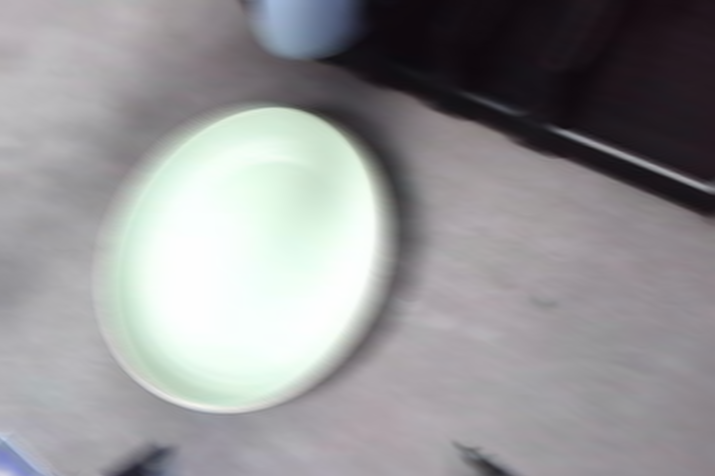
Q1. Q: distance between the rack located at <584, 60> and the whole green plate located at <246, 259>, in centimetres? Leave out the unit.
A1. 23.0

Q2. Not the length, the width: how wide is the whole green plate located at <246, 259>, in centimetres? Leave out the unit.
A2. 19.9

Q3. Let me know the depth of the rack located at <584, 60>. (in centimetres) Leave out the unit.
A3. 37.7

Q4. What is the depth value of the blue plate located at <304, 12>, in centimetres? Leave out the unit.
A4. 38.1

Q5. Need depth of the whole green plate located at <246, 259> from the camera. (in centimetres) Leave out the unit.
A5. 44.8

